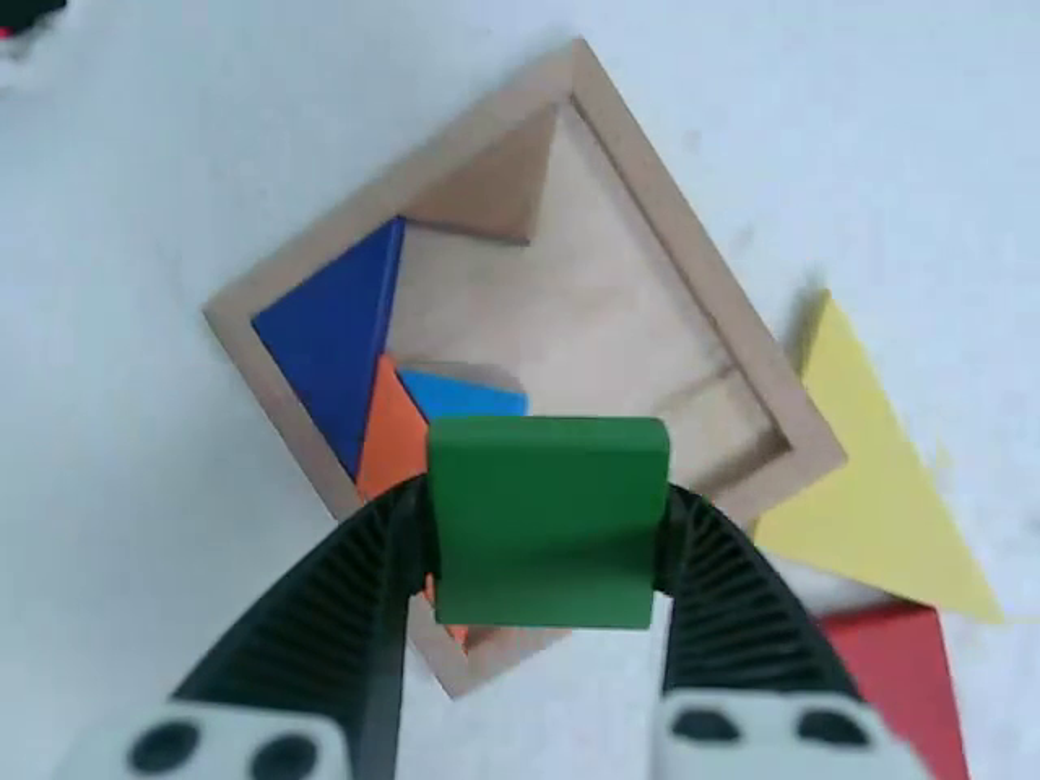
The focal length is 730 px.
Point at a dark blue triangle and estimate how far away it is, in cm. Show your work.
Position in the image: (333, 350)
Edges: (253, 325), (384, 351)
Size in pixels = √((384 − 253)² + (351 − 325)²) = 134 px
True size ≈ 3.5 cm
Distance from the camera = focal length × true size ÷ size in pixels = 730 × 3.5 ÷ 134 = 19.1 cm
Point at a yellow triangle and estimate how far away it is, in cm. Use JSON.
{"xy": [863, 488], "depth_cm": 18.8}
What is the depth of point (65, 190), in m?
0.19
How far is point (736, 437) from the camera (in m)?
0.19
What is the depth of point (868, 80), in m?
0.18
